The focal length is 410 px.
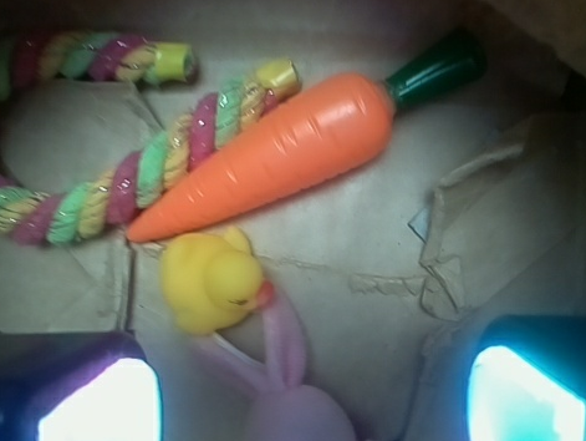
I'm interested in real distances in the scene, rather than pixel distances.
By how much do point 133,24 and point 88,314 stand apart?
0.105 metres

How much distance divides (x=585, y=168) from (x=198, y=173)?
12.8 centimetres

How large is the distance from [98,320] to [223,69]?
0.328 ft

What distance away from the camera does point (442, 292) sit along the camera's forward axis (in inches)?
5.49

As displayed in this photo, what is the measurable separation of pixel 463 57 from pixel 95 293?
14.4 cm

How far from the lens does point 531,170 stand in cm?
13.7

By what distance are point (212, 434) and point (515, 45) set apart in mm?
163

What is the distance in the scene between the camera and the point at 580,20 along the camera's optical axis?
0.076 m

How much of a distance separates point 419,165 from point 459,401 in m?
0.082

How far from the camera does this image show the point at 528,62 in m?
0.130

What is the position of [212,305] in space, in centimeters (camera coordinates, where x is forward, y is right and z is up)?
(12.4, -2.5, -2.6)

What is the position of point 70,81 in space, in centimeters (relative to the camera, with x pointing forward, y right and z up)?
(14.8, -8.3, 5.2)

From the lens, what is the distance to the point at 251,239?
0.146 m

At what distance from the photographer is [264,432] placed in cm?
11.9

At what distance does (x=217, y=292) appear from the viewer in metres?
0.121

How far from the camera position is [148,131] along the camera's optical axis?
0.483ft

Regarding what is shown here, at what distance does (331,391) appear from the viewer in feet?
0.464

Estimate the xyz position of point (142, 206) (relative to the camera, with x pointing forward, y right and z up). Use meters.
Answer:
(0.137, -0.051, 0.005)
